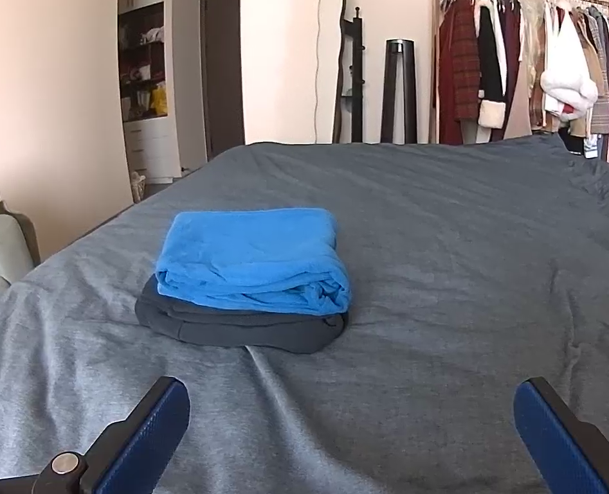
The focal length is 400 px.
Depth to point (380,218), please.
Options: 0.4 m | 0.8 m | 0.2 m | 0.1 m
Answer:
0.8 m
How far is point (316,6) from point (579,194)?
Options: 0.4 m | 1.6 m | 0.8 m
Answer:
1.6 m
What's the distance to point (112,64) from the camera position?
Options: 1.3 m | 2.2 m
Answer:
2.2 m
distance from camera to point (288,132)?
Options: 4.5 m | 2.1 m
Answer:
2.1 m
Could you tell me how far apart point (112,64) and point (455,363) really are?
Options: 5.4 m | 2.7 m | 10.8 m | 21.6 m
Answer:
2.7 m
